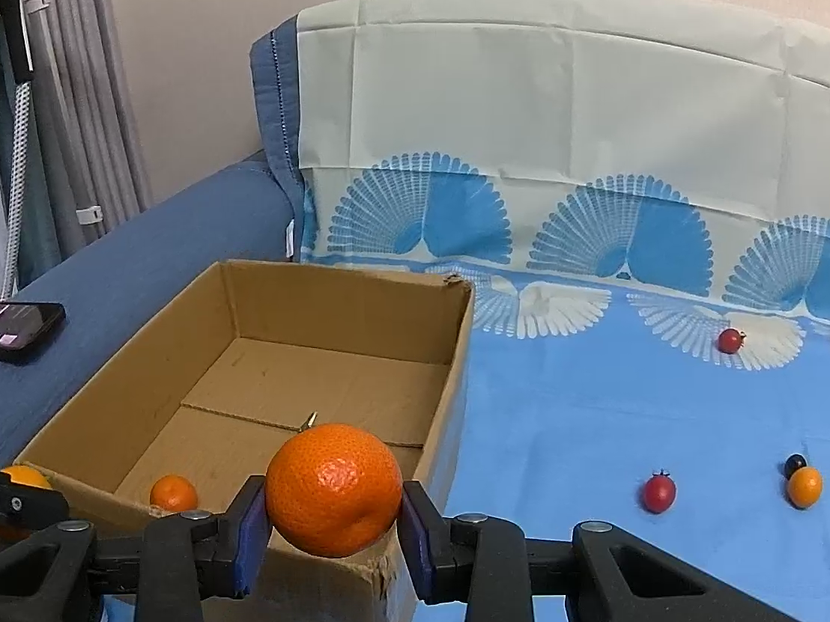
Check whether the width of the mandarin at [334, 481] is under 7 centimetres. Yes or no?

Yes.

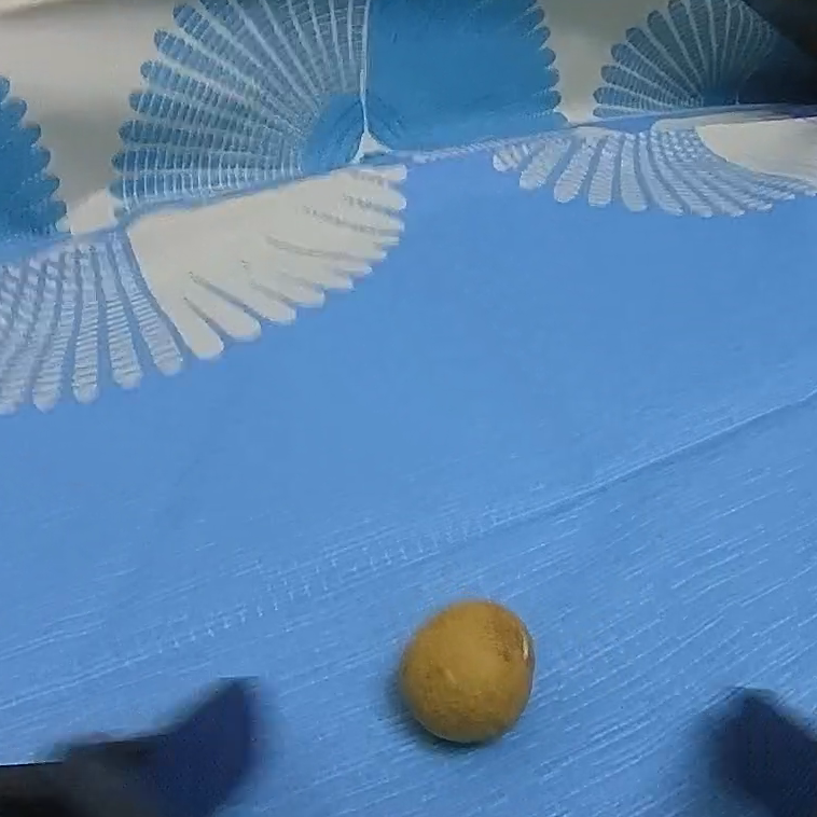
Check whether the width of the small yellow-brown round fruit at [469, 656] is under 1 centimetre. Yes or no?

No.

